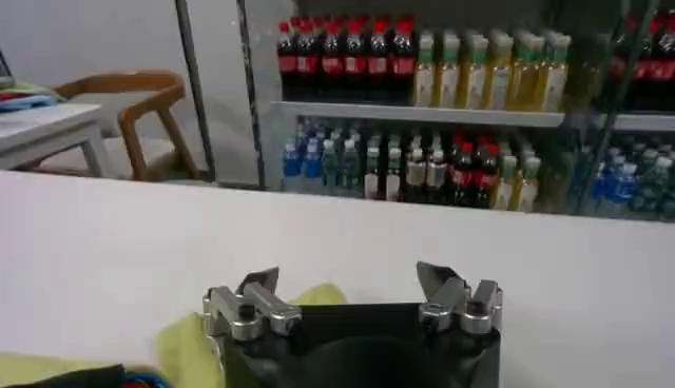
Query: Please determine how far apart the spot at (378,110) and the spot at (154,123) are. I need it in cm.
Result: That's roughly 146.5 cm.
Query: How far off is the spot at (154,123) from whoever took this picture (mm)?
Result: Close to 1948 mm.
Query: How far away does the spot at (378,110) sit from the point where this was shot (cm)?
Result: About 106.9 cm from the camera.
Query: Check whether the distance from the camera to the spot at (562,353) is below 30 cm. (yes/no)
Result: Yes.
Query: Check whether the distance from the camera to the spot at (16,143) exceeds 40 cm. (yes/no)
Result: Yes.
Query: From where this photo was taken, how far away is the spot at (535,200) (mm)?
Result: It's about 1127 mm away.
